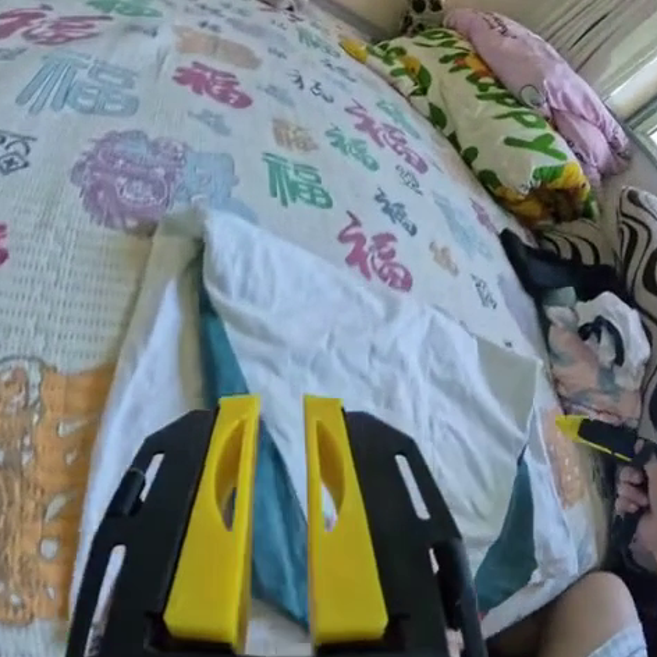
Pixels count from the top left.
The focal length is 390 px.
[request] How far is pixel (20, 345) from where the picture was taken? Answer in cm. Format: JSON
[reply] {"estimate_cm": 22.6}
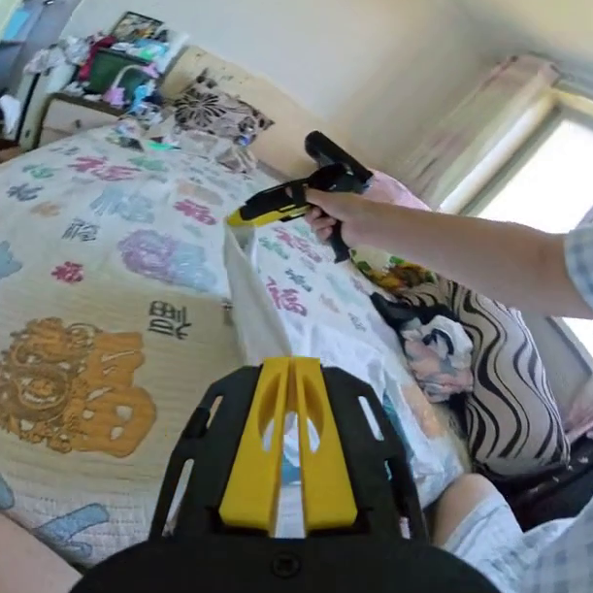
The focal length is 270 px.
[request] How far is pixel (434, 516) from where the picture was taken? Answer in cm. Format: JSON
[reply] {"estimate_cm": 43.7}
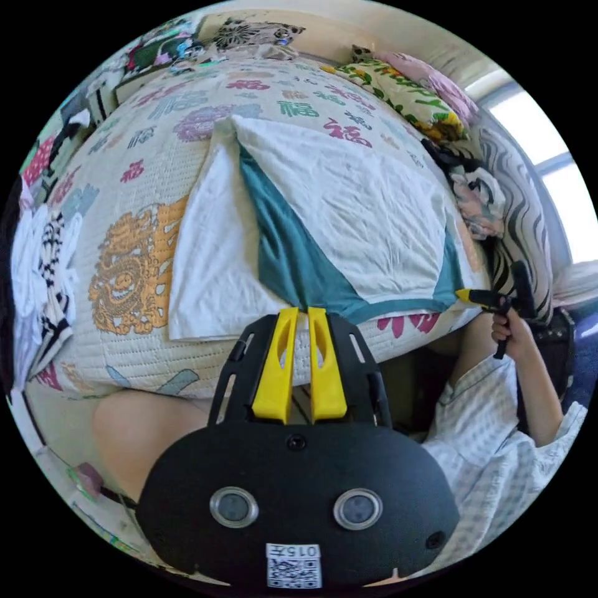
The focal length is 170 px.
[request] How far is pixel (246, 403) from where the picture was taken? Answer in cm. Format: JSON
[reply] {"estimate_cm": 6.2}
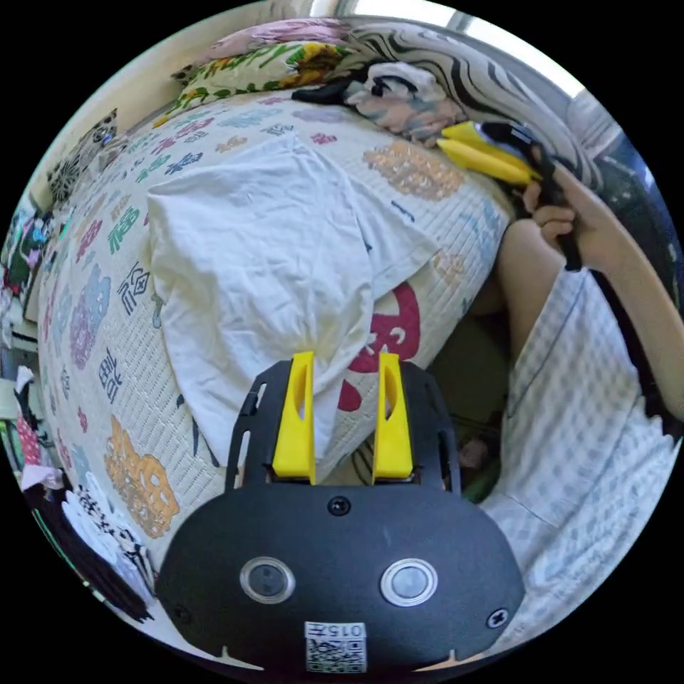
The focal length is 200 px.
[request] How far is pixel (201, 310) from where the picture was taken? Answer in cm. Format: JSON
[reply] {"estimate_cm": 18.6}
